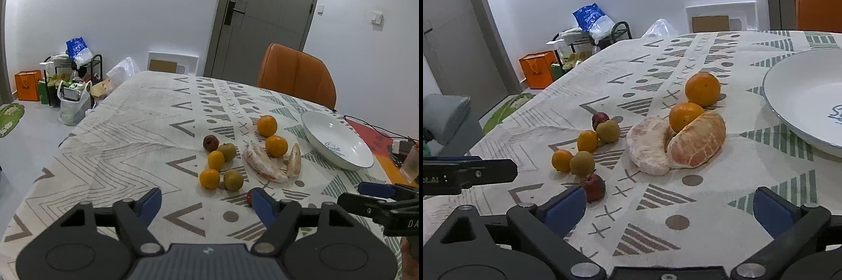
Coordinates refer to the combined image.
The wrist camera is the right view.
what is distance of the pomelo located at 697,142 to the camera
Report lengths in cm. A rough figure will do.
around 26 cm
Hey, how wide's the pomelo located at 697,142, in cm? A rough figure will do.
around 4 cm
